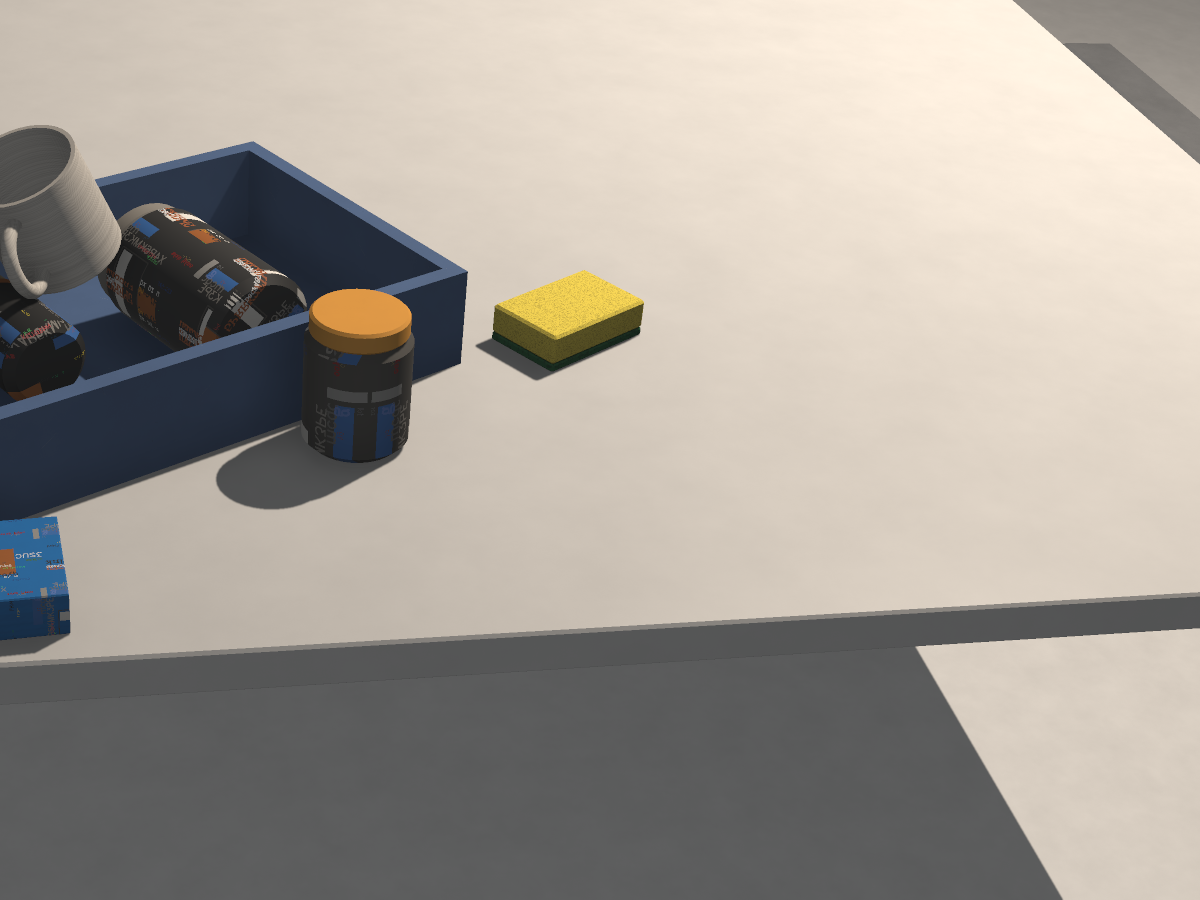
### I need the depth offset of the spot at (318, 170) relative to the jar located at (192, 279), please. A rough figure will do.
Subtracting the depth of the jar located at (192, 279) from that of the spot at (318, 170) gives 0.4 m.

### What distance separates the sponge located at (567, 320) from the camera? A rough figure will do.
The sponge located at (567, 320) sits 1.5 m from the camera.

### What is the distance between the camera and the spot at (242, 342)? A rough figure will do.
Looking through the camera, the spot at (242, 342) is about 1.3 m away.

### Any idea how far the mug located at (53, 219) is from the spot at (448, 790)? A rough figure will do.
The real-world distance between the mug located at (53, 219) and the spot at (448, 790) is approximately 1.0 m.

